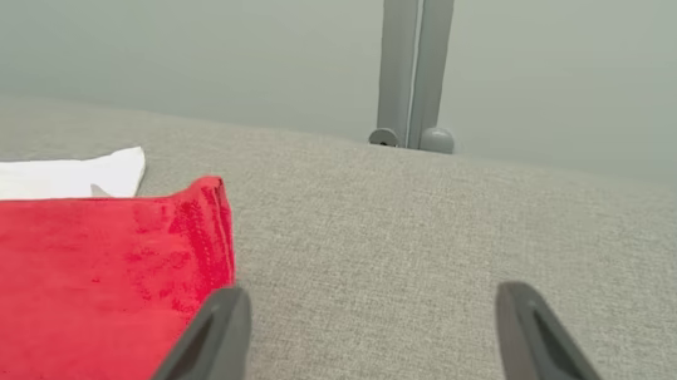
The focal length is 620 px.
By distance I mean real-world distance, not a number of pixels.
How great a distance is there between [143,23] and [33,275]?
2.014 feet

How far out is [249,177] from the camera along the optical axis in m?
0.368

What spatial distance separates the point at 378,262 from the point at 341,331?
0.052 metres

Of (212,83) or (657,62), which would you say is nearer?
(657,62)

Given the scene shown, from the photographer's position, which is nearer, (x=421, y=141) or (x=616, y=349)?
(x=616, y=349)

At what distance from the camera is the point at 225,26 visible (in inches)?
29.05

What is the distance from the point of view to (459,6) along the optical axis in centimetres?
68.3

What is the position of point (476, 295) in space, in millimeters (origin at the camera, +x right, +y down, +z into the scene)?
(63, 49, 278)

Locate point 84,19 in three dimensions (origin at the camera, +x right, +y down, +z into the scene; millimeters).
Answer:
(-307, -205, 771)

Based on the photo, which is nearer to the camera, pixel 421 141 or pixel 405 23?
pixel 405 23

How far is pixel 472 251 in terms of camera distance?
0.310 metres

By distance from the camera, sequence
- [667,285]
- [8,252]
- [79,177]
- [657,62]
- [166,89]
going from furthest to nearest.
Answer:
[166,89] > [657,62] > [79,177] > [667,285] > [8,252]

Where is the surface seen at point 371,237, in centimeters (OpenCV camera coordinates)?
(1.6, 2.5, 31.4)

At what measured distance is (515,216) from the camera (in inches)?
13.60

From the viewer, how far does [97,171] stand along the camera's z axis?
0.352 meters

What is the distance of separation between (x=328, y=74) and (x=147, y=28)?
22.3 cm

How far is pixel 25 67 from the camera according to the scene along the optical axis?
82.1cm

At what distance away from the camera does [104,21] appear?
0.768 m

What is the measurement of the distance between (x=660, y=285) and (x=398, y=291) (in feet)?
0.430

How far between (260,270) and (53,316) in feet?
0.360

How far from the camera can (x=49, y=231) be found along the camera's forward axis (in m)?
0.219

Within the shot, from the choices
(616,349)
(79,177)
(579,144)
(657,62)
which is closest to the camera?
(616,349)

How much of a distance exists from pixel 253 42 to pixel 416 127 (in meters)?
0.217
